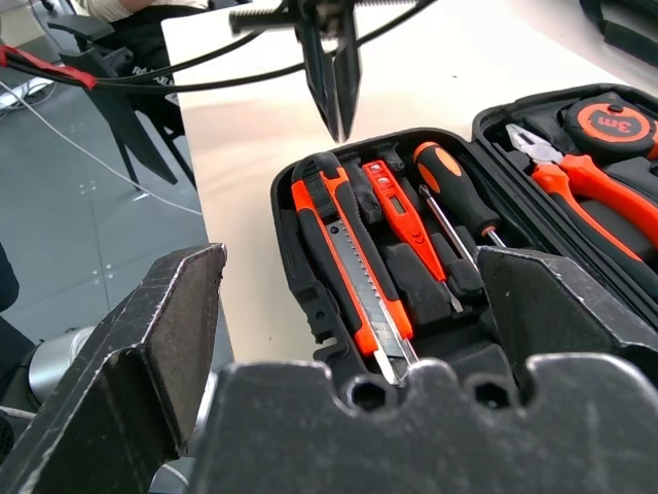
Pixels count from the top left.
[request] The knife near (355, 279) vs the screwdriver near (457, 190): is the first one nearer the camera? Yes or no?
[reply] Yes.
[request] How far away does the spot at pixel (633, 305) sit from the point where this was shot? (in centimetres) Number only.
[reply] 20
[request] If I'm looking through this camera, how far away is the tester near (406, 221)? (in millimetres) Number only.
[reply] 247
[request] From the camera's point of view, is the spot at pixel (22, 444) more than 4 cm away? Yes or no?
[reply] Yes.
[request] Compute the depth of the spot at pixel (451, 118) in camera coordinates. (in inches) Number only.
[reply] 14
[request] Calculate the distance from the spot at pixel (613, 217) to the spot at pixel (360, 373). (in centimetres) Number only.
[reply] 18
